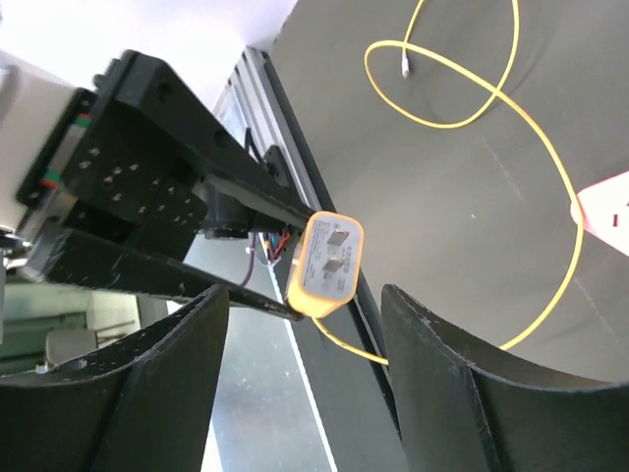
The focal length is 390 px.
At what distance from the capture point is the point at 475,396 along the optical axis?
6.4cm

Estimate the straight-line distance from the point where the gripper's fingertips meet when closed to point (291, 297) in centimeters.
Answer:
4.0

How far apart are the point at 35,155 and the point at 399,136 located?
32.4 centimetres

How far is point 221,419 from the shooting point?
0.716 m

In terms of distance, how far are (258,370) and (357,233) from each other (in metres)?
0.487

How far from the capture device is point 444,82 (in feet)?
1.146

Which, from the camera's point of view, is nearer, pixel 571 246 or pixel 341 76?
pixel 571 246

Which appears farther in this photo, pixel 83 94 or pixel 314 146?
pixel 314 146

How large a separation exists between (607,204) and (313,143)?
348 millimetres

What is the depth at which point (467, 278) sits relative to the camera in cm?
33.3

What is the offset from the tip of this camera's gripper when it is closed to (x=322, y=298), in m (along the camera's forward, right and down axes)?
(0.019, 0.007, 0.006)

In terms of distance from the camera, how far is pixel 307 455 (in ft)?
1.668

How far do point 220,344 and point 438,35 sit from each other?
1.142 ft

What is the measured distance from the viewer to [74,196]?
14.3 centimetres

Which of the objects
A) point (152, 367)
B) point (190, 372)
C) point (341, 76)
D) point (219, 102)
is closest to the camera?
point (152, 367)

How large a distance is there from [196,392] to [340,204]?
374 millimetres

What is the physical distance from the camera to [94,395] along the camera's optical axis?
0.184ft

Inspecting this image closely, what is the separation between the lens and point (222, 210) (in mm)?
438

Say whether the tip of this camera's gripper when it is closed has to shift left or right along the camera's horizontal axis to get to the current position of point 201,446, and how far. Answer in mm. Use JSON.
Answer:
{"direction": "left", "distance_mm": 29}

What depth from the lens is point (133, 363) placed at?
2.94 inches

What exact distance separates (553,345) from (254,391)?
47.0 cm

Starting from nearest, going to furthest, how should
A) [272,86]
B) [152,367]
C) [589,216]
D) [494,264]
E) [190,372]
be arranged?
[152,367] < [190,372] < [589,216] < [494,264] < [272,86]

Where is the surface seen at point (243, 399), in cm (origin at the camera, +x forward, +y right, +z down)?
(64.9, -12.0, 27.1)

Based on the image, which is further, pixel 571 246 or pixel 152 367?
pixel 571 246

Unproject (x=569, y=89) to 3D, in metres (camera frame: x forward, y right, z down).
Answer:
(0.270, 0.181, -0.106)

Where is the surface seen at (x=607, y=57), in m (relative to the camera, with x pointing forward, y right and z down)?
(0.252, 0.194, -0.120)

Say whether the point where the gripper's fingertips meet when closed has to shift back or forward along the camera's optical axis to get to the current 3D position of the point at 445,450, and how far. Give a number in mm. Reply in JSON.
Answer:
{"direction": "back", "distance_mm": 71}
